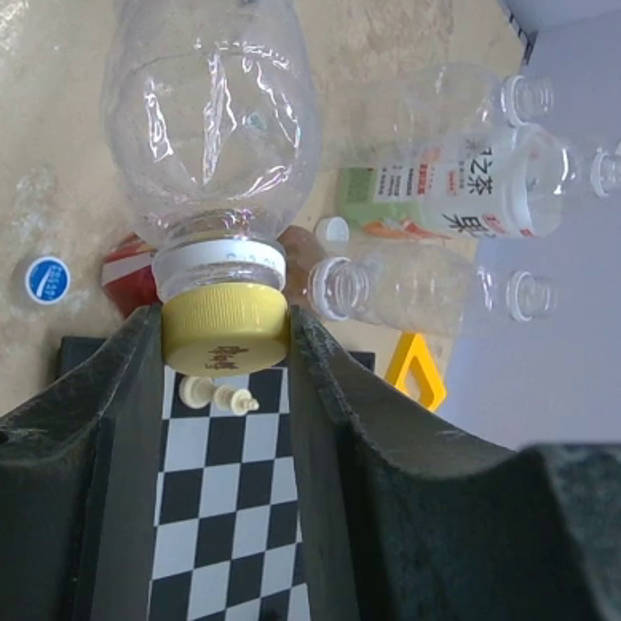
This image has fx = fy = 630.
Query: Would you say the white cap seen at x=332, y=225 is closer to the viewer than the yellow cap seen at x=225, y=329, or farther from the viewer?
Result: farther
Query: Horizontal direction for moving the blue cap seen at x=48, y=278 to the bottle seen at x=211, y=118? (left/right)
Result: right
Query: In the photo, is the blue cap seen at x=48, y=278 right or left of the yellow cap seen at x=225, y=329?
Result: left
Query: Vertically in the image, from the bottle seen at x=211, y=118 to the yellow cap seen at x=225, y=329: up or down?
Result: down
